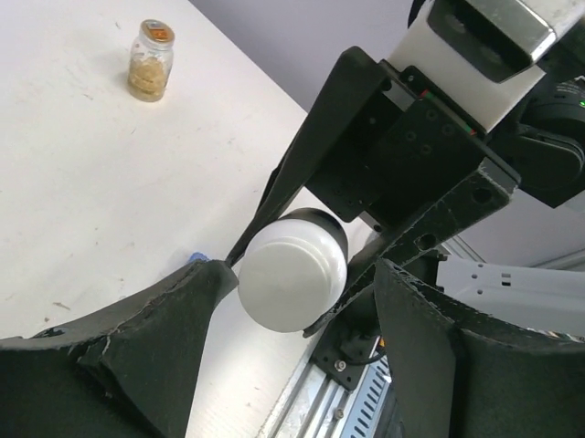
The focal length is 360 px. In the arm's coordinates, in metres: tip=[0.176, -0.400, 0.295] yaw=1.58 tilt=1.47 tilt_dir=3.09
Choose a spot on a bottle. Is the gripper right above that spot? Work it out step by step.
Bottle: pixel (293, 271)
Going straight down, the gripper lands at: (293, 265)
Gap right in the image ≈ -0.001 m
Gap up in the image ≈ -0.004 m
Image right, in the arm's axes = (cos(yaw), sin(yaw)) = (cos(1.58), sin(1.58)) = (-0.009, 1.000)
Image up, in the arm's axes = (-sin(yaw), cos(yaw)) = (-1.000, -0.009)
Move = gap right × image right + gap up × image up = -0.001 × (-0.009, 1.000) + (-0.004) × (-1.000, -0.009) = (0.004, -0.001) m
New position = tip + move = (0.176, -0.400) + (0.004, -0.001) = (0.180, -0.401) m
Length of the move = √(0.004² + (-0.001)²) = 0.004 m
Lined up (within 0.02 m)? 0.004 < 0.02, so yes
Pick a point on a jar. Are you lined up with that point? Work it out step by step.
Jar: pixel (151, 54)
Going straight down, the gripper lands at: (293, 265)
Gap right in the image ≈ -0.098 m
Gap up in the image ≈ 0.340 m
Image right, in the arm's axes = (cos(yaw), sin(yaw)) = (cos(1.58), sin(1.58)) = (-0.009, 1.000)
Image up, in the arm's axes = (-sin(yaw), cos(yaw)) = (-1.000, -0.009)
Move = gap right × image right + gap up × image up = -0.098 × (-0.009, 1.000) + 0.340 × (-1.000, -0.009) = (-0.339, -0.101) m
New position = tip + move = (0.176, -0.400) + (-0.339, -0.101) = (-0.163, -0.501) m
Length of the move = √((-0.339)² + (-0.101)²) = 0.354 m
Lined up (within 0.02 m)? 0.354 ≥ 0.02, so no
